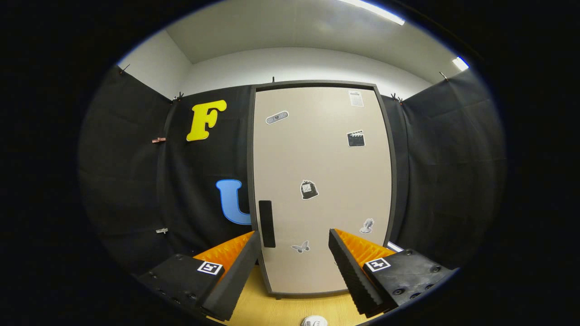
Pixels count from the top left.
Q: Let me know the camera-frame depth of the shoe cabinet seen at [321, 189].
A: Estimated at 0.318 m.
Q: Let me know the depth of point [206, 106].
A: Estimated at 0.751 m.
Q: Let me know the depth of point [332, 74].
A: Estimated at 0.885 m.
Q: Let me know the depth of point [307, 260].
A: Estimated at 0.316 m.
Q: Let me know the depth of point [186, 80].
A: Estimated at 0.769 m.
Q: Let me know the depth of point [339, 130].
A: Estimated at 0.321 m.
